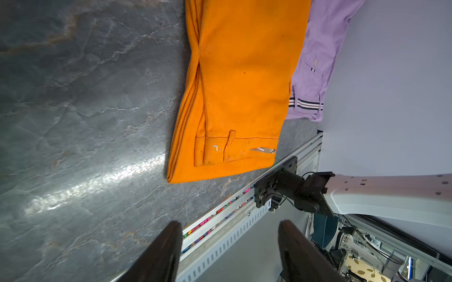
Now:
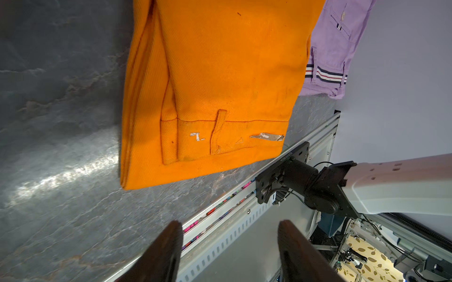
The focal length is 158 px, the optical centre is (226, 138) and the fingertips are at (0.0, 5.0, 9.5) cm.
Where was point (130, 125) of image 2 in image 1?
[179, 140]
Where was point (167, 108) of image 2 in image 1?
[200, 129]
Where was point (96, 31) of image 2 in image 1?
[165, 86]
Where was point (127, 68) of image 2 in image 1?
[181, 106]
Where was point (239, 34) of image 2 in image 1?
[244, 84]
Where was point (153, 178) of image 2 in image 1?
[187, 176]
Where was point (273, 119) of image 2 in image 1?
[267, 137]
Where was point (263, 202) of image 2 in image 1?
[260, 206]
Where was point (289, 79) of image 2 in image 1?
[277, 108]
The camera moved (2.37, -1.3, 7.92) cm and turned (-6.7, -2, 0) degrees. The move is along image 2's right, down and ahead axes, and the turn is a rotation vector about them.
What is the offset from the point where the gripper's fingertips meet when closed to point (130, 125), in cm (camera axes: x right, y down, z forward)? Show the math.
Same point in image 1: (179, 140)
Lens distortion: small
With the camera's turn undone = (179, 140) rotated by (6.7, 2, 0) degrees = (185, 122)
Disparity in x = 185 - 130 = 55 px
Pixels from centre = 185 - 226 = -41 px
Depth = (focal length * move right - pixels from centre * move ahead) / disparity = (158 * 2.37 - (-41) * 7.92) / 55 = (374.46 - (-324.72)) / 55 = 699.18 / 55 = 12.7 cm
Right of the camera = (x - centre x) * depth / focal length = (130 - 226) * 12.7 / 158 = -7.7 cm
Down from the camera = (y - centre y) * depth / focal length = (125 - 138) * 12.7 / 158 = -1.0 cm
Offset = (right, down, depth) - fingertips = (-7.7, -1.0, 12.7) - (0.0, 5.0, 9.5) = (-7.7, -6.0, 3.2) cm
Between the fingers? no
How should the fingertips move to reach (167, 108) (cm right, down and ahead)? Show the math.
Same point in image 1: (200, 129)
Lens distortion: small
With the camera's turn undone = (200, 129) rotated by (6.7, 2, 0) degrees = (205, 110)
Disparity in x = 205 - 167 = 38 px
Pixels from centre = 205 - 226 = -21 px
Depth = (focal length * move right - pixels from centre * move ahead) / disparity = (158 * 2.37 - (-21) * 7.92) / 38 = (374.46 - (-166.32)) / 38 = 540.78 / 38 = 14.2 cm
Right of the camera ~ -5.3 cm
Down from the camera ~ -2.5 cm
Offset = (right, down, depth) - fingertips = (-5.3, -2.5, 14.2) - (0.0, 5.0, 9.5) = (-5.3, -7.5, 4.7) cm
Between the fingers? no
